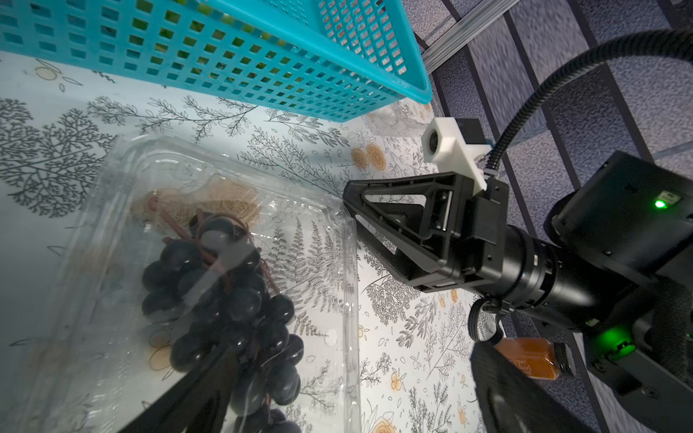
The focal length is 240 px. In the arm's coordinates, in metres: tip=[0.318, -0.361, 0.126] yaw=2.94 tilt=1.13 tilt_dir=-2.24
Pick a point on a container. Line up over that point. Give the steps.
Container: pixel (102, 373)
Spot straight below the gripper: (241, 351)
Gap right in the image ≈ -0.067 m
Gap up in the image ≈ -0.009 m
Image right, in the arm's axes = (cos(yaw), sin(yaw)) = (cos(2.94), sin(2.94)) = (-0.980, 0.200)
Image up, in the arm's axes = (-sin(yaw), cos(yaw)) = (-0.200, -0.980)
Move = gap right × image right + gap up × image up = -0.067 × (-0.980, 0.200) + (-0.009) × (-0.200, -0.980) = (0.067, -0.005) m
Goal = tip + move = (0.318, -0.361) + (0.067, -0.005) = (0.385, -0.366) m
Distance to move = √(0.067² + (-0.005)²) = 0.067 m
Lined up to begin with (within 0.02 m)? 0.067 ≥ 0.02, so no
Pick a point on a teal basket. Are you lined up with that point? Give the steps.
Teal basket: pixel (215, 47)
Spot straight below the gripper: (241, 351)
Gap right in the image ≈ -0.072 m
Gap up in the image ≈ 0.154 m
Image right, in the arm's axes = (cos(yaw), sin(yaw)) = (cos(2.94), sin(2.94)) = (-0.980, 0.200)
Image up, in the arm's axes = (-sin(yaw), cos(yaw)) = (-0.200, -0.980)
Move = gap right × image right + gap up × image up = -0.072 × (-0.980, 0.200) + 0.154 × (-0.200, -0.980) = (0.040, -0.165) m
Goal = tip + move = (0.318, -0.361) + (0.040, -0.165) = (0.358, -0.526) m
Distance to move = √(0.040² + (-0.165)²) = 0.170 m
Lined up (within 0.02 m)? 0.170 ≥ 0.02, so no
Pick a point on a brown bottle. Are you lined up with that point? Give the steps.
Brown bottle: pixel (542, 359)
Spot straight below the gripper: (241, 351)
Gap right in the image ≈ 0.420 m
Gap up in the image ≈ -0.016 m
Image right, in the arm's axes = (cos(yaw), sin(yaw)) = (cos(2.94), sin(2.94)) = (-0.980, 0.200)
Image up, in the arm's axes = (-sin(yaw), cos(yaw)) = (-0.200, -0.980)
Move = gap right × image right + gap up × image up = 0.420 × (-0.980, 0.200) + (-0.016) × (-0.200, -0.980) = (-0.408, 0.100) m
Goal = tip + move = (0.318, -0.361) + (-0.408, 0.100) = (-0.090, -0.261) m
Distance to move = √((-0.408)² + 0.100²) = 0.420 m
Lined up (within 0.02 m)? 0.420 ≥ 0.02, so no
